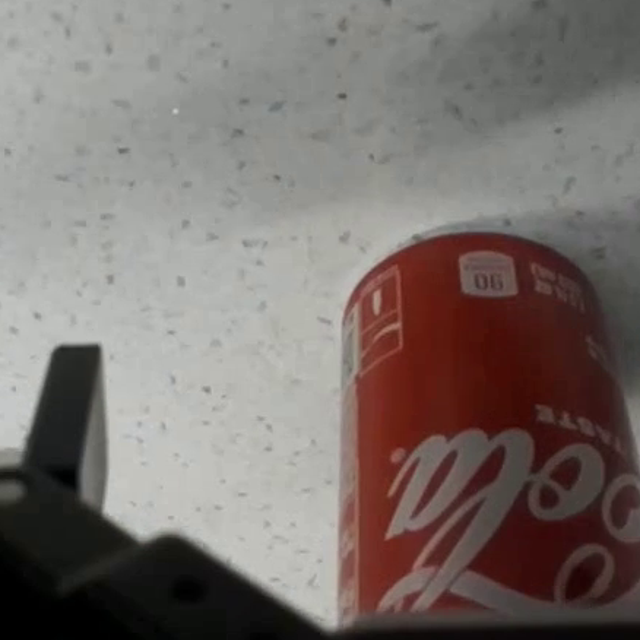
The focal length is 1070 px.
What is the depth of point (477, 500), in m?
0.17
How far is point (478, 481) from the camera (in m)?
0.18
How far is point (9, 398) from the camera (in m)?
0.28
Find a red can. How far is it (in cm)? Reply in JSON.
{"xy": [494, 491], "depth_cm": 17.5}
